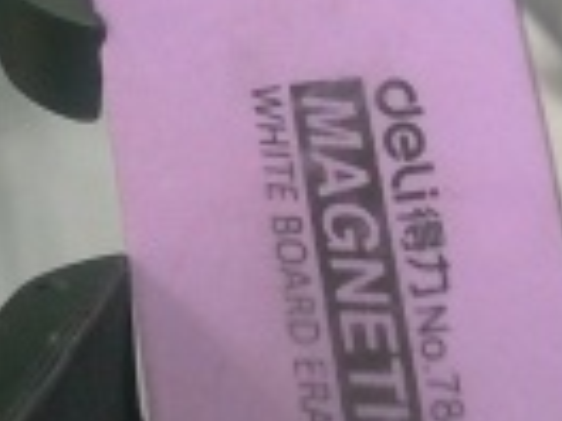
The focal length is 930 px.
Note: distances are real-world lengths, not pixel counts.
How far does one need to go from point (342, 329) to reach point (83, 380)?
0.110 ft

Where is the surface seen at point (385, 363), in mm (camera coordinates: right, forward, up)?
(12, 104, -17)

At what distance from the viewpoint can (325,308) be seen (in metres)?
0.104

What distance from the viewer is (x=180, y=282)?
0.326 feet

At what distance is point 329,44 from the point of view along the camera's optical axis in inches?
4.31

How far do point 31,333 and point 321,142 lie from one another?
0.040 m

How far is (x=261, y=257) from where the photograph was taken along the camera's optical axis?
0.102 metres

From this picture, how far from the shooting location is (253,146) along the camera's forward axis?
10.6 centimetres

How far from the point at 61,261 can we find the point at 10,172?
4.6 centimetres

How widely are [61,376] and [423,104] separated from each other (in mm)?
52

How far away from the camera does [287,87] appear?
0.108m

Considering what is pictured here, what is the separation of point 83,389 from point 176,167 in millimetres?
31

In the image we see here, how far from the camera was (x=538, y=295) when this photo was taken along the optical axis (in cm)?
11.2

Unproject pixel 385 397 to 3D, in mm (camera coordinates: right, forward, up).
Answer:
(13, 110, -23)

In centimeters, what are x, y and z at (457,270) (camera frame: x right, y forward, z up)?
(2.2, 11.2, -0.7)

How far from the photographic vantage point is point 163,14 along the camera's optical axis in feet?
0.360

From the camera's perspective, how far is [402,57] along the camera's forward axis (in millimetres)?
107
